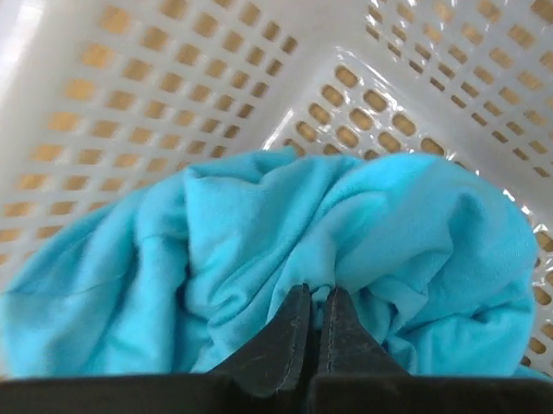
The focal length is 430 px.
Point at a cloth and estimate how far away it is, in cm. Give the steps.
Position in the image: (167, 278)
Endpoints: (28, 263), (533, 263)
Span in pixels = 533 - 28 = 505 px
Actual span ≈ 17.1 cm
Distance = focal length * actual span / span in pixels = 430 * 17.1 / 505 = 14.6 cm
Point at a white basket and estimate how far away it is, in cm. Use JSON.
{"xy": [540, 84], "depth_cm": 11.3}
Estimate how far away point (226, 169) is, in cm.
14.6
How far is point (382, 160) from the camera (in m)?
0.161
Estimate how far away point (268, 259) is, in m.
0.148
